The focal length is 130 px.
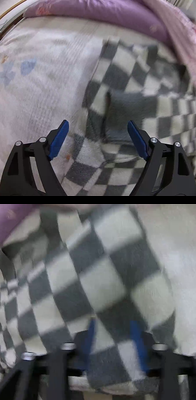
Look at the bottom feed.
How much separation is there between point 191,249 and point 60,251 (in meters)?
0.182

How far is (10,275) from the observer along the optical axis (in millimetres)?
281

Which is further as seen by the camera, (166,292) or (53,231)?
(53,231)

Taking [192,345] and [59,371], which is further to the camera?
[192,345]

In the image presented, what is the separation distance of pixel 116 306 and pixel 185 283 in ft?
0.304

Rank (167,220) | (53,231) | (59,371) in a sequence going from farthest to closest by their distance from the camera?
1. (53,231)
2. (167,220)
3. (59,371)

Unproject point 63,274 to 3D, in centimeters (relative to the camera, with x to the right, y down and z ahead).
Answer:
(-4.4, -3.5, 16.8)

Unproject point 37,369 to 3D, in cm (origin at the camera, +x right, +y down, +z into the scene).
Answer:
(-3.7, 4.1, 6.9)

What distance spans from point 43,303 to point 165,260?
17.9 centimetres

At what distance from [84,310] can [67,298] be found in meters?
0.027

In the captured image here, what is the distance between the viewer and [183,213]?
14.3 centimetres

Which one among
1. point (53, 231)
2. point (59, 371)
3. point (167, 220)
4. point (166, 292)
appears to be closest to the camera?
point (59, 371)

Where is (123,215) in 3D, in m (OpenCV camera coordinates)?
(0.027, -0.097, 0.127)

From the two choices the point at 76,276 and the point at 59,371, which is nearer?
the point at 59,371

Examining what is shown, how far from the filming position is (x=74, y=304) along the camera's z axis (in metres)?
0.161

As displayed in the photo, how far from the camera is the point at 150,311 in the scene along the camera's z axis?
126 millimetres

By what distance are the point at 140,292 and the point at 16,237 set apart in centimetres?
36.9

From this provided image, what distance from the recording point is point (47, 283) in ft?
0.601

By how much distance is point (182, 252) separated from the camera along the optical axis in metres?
0.144

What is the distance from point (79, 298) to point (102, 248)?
0.207 feet

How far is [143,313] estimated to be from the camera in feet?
0.421

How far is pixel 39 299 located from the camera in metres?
0.192

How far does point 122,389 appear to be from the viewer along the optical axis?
13.5 cm
